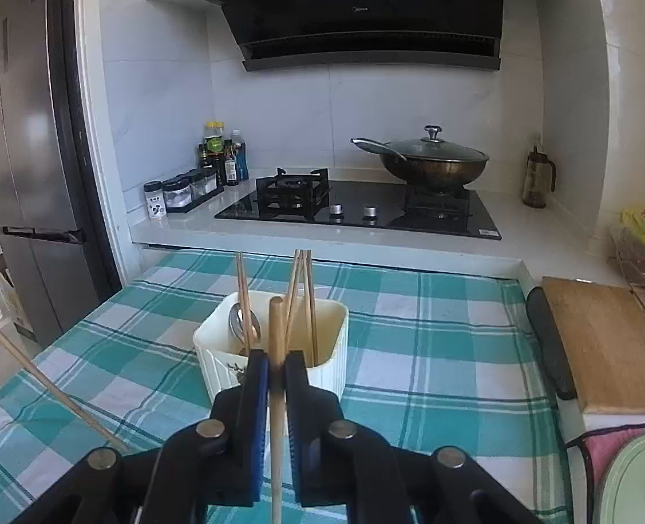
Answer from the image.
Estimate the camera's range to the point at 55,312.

117.7 cm

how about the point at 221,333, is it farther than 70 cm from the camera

no

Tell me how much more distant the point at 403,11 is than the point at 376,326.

24.6 cm

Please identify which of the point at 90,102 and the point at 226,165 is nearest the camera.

the point at 90,102

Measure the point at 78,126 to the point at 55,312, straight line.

89.9 cm

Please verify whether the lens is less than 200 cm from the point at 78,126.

yes

